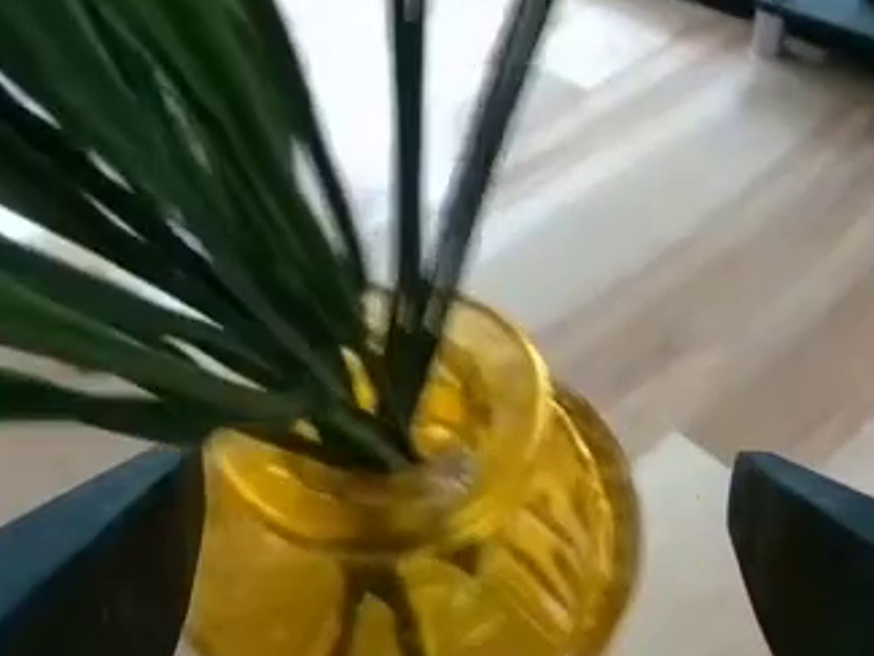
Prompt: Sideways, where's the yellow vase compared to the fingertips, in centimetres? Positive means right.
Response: -0.9

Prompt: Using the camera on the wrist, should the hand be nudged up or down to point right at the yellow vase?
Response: down

